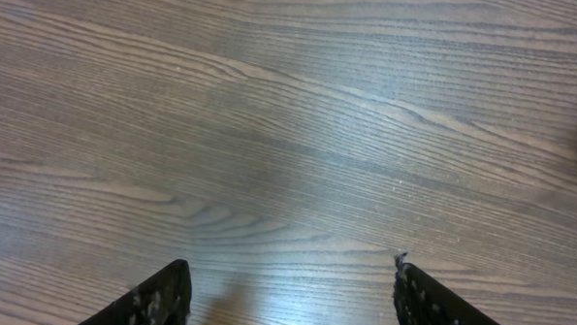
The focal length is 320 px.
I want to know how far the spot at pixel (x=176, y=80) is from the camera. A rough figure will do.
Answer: I'd say 34 centimeters.
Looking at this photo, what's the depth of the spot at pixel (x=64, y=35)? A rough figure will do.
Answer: About 34 centimeters.
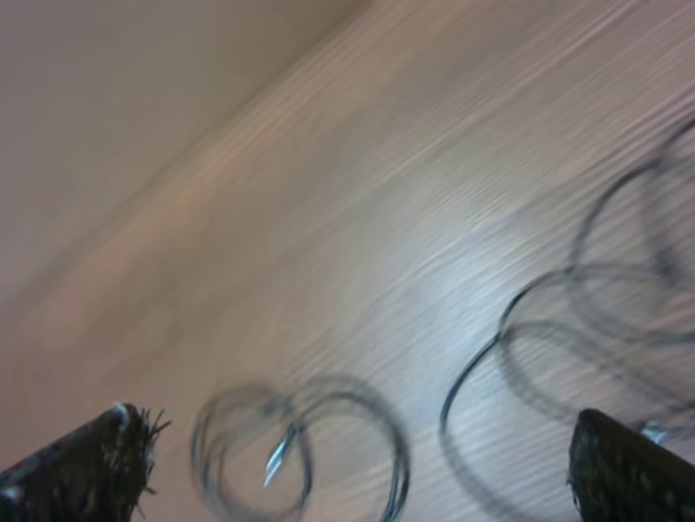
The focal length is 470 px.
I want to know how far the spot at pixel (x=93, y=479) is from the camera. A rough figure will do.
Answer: I'd say 7 centimeters.
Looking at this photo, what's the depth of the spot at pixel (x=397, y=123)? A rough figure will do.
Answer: About 44 centimeters.
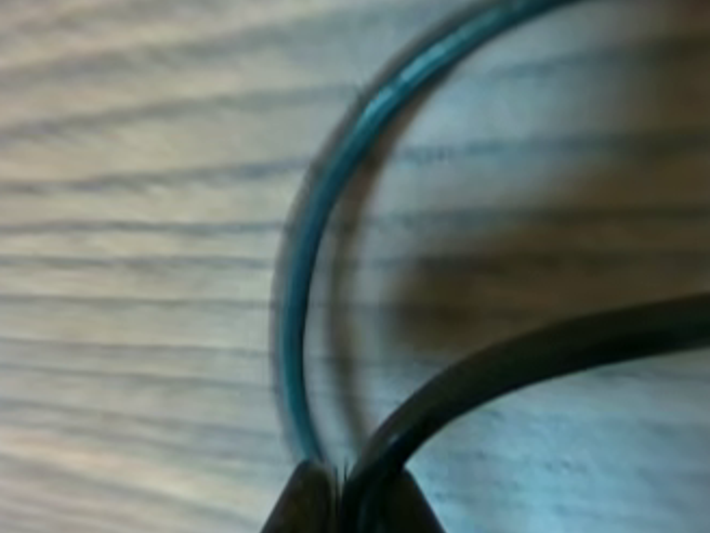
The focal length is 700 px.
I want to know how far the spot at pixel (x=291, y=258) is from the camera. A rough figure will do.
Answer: I'd say 11 centimeters.
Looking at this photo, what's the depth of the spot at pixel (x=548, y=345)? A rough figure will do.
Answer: About 10 centimeters.
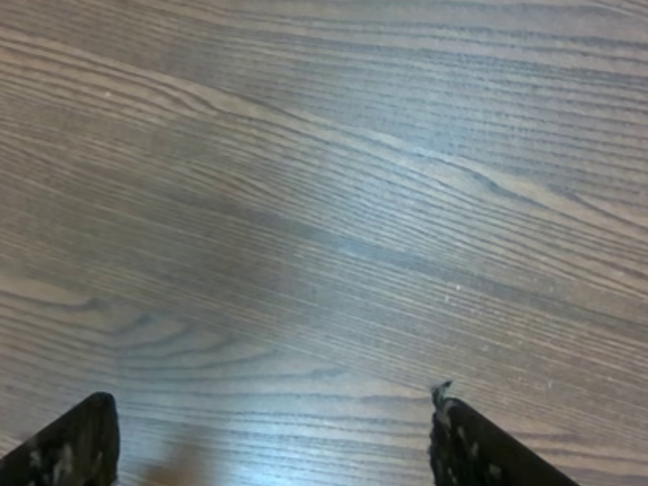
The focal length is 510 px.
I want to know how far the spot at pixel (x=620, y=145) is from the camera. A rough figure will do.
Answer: I'd say 36 centimeters.
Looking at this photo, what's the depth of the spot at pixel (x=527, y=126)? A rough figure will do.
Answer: About 36 centimeters.
